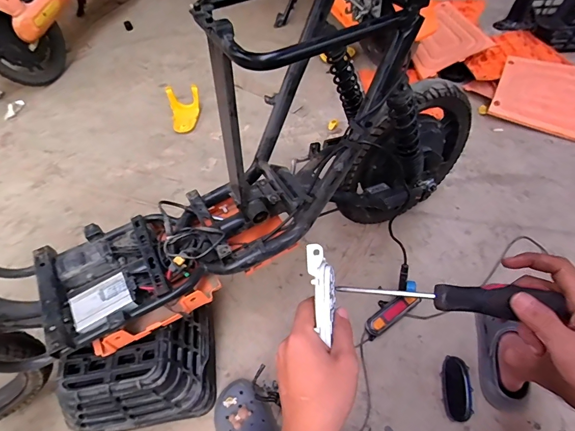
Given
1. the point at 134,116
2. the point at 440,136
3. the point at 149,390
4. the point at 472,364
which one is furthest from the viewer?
the point at 134,116

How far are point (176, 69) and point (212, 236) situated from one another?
120.9 cm

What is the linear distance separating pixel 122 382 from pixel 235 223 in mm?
346

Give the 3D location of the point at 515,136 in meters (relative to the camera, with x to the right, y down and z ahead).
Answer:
(0.808, -0.276, 1.246)

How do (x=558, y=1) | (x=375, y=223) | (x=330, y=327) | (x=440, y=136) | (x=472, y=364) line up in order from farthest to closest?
(x=558, y=1) > (x=375, y=223) > (x=440, y=136) > (x=472, y=364) > (x=330, y=327)

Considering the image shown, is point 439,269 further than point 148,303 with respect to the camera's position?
Yes

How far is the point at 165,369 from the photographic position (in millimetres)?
617

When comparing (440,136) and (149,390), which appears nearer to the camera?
(149,390)

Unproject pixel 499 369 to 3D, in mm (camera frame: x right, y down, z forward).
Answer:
(448, 327, 706)

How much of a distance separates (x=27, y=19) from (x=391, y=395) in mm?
1792

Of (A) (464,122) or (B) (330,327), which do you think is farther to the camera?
(A) (464,122)

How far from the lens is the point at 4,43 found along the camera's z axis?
4.702 ft

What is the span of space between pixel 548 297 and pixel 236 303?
28.94 inches

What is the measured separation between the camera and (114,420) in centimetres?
63.5

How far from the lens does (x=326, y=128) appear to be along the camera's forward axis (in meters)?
1.303

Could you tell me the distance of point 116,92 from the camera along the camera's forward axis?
1548mm

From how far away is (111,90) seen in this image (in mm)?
1559

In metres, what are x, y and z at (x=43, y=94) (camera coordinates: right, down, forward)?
(-1.030, -0.502, 1.572)

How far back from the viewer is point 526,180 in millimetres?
1105

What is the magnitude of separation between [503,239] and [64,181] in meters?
1.399

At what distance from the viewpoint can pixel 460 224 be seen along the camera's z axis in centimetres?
100.1

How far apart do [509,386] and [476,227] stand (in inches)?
17.68

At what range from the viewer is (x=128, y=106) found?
4.864ft
